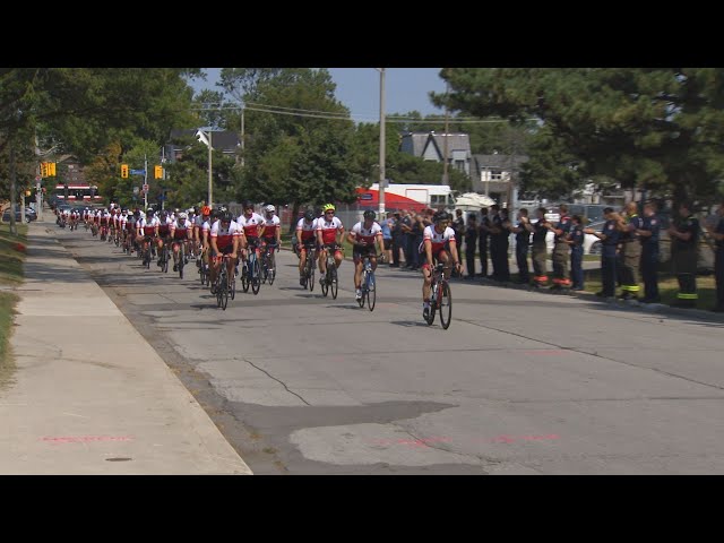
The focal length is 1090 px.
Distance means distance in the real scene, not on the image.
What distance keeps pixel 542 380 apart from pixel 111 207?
45.2m

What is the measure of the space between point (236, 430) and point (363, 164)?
63.3 metres

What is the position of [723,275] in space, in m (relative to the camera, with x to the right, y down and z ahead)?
(6.83, 0.07, 20.50)

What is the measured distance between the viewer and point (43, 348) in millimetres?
14492

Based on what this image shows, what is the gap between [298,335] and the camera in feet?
54.9

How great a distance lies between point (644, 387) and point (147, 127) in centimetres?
2529

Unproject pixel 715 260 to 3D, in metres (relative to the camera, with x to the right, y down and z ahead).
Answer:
(6.78, -0.21, 20.81)

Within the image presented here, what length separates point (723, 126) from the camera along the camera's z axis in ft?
82.1

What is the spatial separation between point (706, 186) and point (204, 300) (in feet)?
46.8

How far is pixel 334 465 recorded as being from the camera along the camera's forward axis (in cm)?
836

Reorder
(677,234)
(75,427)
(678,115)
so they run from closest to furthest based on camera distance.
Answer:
(75,427) < (677,234) < (678,115)

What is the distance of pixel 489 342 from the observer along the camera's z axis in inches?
627

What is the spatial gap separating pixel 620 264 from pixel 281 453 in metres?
16.2

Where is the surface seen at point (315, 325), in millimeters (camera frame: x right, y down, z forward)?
(-781, 894, 18047)

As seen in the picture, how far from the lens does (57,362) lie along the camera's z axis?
1334cm

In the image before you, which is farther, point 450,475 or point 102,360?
point 102,360

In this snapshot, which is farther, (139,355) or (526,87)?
(526,87)

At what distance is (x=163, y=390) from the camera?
1151 centimetres

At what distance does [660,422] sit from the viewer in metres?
9.97

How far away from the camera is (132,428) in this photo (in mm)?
9492

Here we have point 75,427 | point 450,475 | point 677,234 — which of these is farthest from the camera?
point 677,234

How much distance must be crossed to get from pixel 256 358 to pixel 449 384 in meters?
3.28

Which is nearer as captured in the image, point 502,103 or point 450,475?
point 450,475
